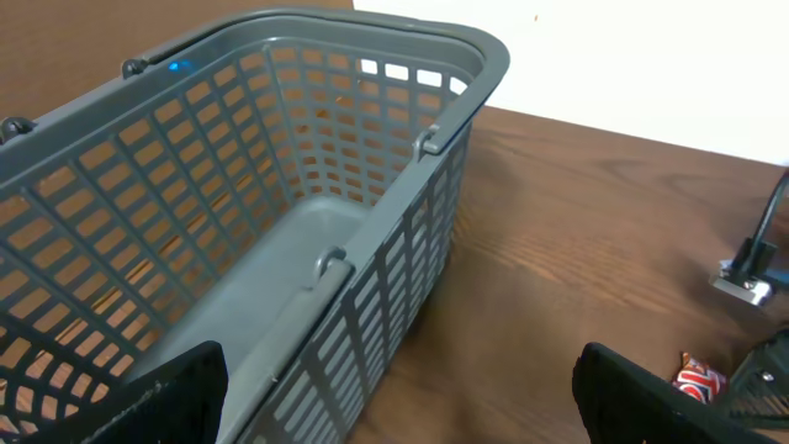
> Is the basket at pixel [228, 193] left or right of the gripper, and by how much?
left: 19.0 cm
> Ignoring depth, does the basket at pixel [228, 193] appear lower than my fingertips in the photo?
no
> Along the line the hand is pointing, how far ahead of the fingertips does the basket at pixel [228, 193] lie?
34.6 cm
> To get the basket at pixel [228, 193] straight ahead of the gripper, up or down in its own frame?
down
